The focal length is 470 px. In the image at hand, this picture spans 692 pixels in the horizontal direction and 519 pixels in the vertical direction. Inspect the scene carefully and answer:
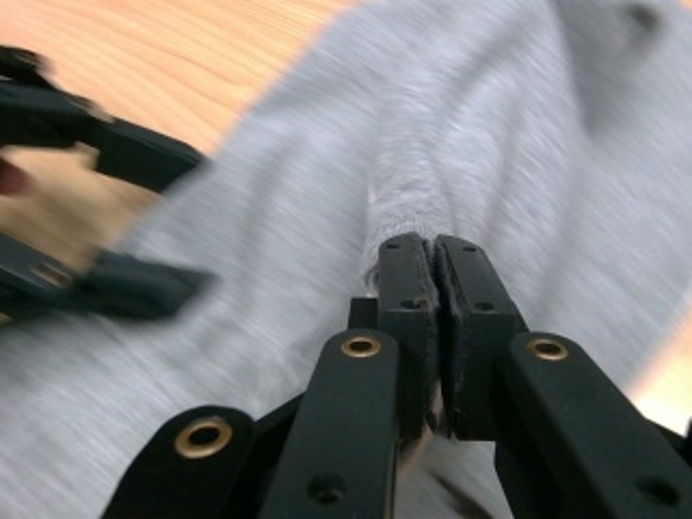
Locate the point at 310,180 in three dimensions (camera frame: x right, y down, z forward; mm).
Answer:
(-14, -31, 188)

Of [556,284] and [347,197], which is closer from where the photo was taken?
[556,284]

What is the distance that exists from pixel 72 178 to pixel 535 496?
0.232m

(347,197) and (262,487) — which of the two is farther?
(347,197)

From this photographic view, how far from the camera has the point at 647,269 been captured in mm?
165

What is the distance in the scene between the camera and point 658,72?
0.712 feet

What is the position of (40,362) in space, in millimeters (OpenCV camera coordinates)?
(-95, 32, 156)

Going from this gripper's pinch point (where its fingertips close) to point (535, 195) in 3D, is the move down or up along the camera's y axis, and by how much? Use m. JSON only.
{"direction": "up", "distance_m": 0.030}

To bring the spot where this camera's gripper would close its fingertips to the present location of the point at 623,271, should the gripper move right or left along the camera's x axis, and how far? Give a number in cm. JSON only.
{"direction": "right", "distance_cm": 8.3}

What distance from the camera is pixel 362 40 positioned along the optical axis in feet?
0.725

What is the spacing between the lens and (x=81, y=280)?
13.9 centimetres

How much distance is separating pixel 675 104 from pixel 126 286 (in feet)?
0.791

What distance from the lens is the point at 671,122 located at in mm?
202

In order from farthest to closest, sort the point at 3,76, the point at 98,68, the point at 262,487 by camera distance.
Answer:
1. the point at 98,68
2. the point at 3,76
3. the point at 262,487

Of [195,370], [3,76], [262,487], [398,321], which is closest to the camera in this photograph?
[262,487]

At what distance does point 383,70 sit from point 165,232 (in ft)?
0.384

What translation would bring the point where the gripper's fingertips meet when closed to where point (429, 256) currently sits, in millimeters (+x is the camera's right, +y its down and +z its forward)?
(4, -7, 19)

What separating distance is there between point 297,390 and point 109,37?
9.91 inches

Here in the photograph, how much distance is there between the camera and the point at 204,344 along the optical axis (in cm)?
15.6

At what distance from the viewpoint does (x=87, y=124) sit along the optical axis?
0.177 m

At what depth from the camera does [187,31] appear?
0.914 ft

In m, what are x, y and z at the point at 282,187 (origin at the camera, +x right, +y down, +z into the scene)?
(-0.024, -0.028, 0.187)

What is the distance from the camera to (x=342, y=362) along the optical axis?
0.070 metres

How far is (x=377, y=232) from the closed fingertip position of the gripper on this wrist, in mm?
48

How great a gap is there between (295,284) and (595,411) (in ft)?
0.398

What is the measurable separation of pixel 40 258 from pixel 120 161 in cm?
6.6

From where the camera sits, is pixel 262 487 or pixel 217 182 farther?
pixel 217 182
